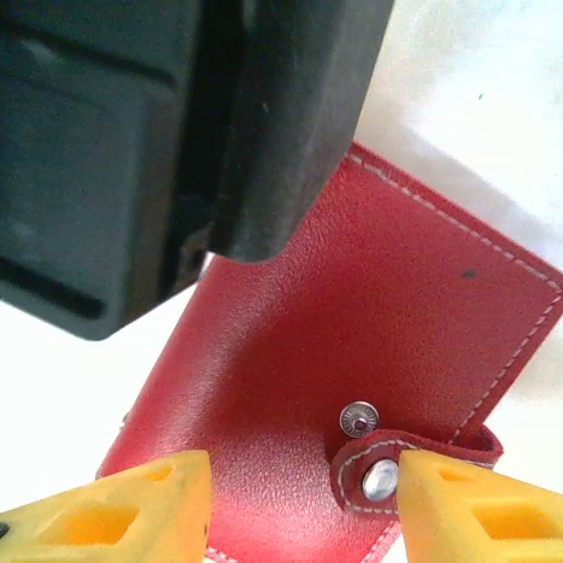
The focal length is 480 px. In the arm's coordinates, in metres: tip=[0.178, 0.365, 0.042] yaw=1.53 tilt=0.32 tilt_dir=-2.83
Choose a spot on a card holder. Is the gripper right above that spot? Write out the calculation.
Card holder: pixel (398, 314)
Spot straight below the gripper: (311, 439)
Gap right in the picture ≈ 0.019 m
Gap up in the picture ≈ 0.029 m
Picture right, in the arm's axes = (cos(yaw), sin(yaw)) = (cos(1.53), sin(1.53)) = (0.041, 0.999)
Picture up, in the arm's axes = (-sin(yaw), cos(yaw)) = (-0.999, 0.041)
Move = gap right × picture right + gap up × picture up = 0.019 × (0.041, 0.999) + 0.029 × (-0.999, 0.041) = (-0.028, 0.020) m
Goal = tip + move = (0.178, 0.365) + (-0.028, 0.020) = (0.150, 0.385) m
Distance to move = √((-0.028)² + 0.020²) = 0.034 m
Lined up (within 0.02 m)? 0.034 ≥ 0.02, so no
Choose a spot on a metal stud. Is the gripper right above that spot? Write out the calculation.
Metal stud: pixel (358, 418)
Spot straight below the gripper: (311, 439)
Gap right in the picture ≈ 0.011 m
Gap up in the picture ≈ 0.004 m
Picture right, in the arm's axes = (cos(yaw), sin(yaw)) = (cos(1.53), sin(1.53)) = (0.041, 0.999)
Picture up, in the arm's axes = (-sin(yaw), cos(yaw)) = (-0.999, 0.041)
Move = gap right × picture right + gap up × picture up = 0.011 × (0.041, 0.999) + 0.004 × (-0.999, 0.041) = (-0.004, 0.011) m
Goal = tip + move = (0.178, 0.365) + (-0.004, 0.011) = (0.174, 0.376) m
Distance to move = √((-0.004)² + 0.011²) = 0.012 m
Lined up (within 0.02 m)? 0.012 < 0.02, so yes
